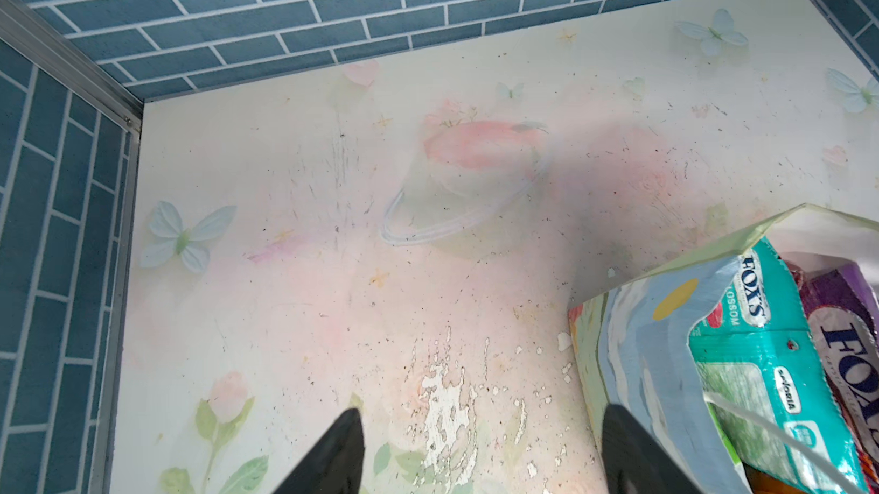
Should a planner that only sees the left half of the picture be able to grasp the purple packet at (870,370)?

No.

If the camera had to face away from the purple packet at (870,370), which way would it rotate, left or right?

Left.

